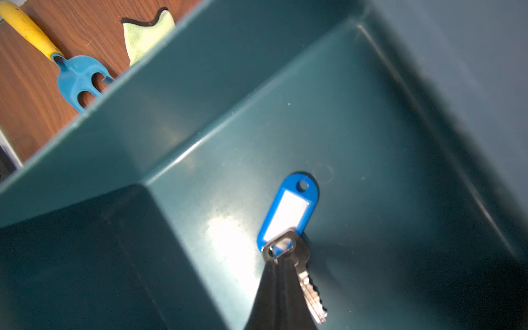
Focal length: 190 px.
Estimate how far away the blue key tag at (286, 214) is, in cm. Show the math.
Actual size ≈ 2.2 cm
Endpoints: (270, 206), (306, 224)
Apparent size = √((306 − 270)² + (224 − 206)²) = 40 px
Depth = focal length × actual size ÷ apparent size = 190 × 2.2 ÷ 40 = 10.5 cm
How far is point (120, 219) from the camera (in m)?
0.119
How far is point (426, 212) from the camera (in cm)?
10.1
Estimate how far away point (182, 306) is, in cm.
11.9
